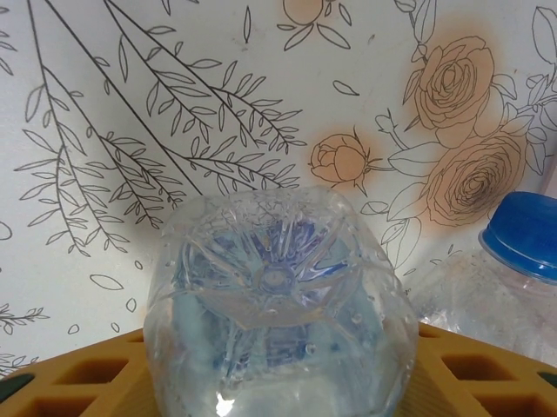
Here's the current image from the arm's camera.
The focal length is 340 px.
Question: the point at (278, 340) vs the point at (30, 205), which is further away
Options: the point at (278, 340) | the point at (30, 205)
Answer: the point at (30, 205)

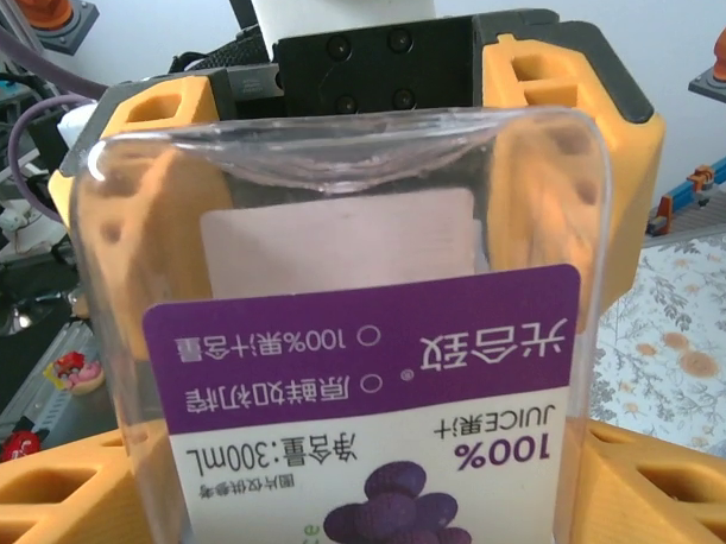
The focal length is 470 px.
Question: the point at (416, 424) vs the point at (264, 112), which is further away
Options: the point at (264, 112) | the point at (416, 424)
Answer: the point at (264, 112)

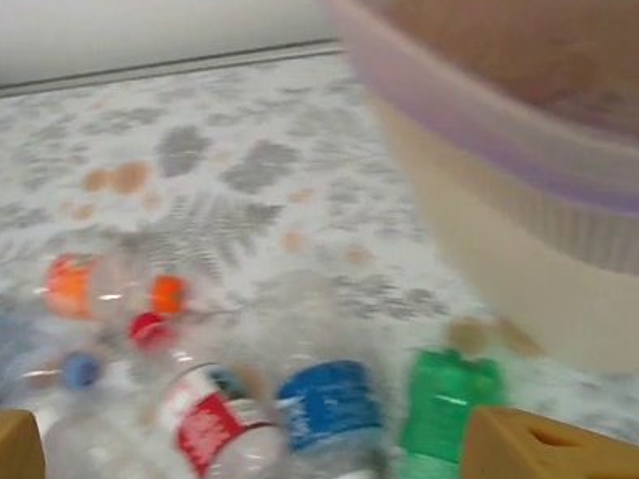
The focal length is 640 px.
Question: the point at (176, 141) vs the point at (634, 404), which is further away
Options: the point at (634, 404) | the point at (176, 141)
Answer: the point at (176, 141)

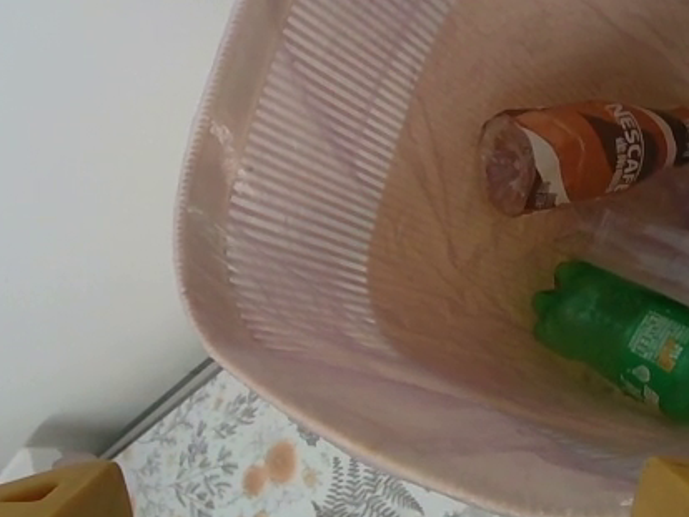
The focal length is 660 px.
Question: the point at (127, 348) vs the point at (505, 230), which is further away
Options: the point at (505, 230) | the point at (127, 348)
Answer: the point at (127, 348)

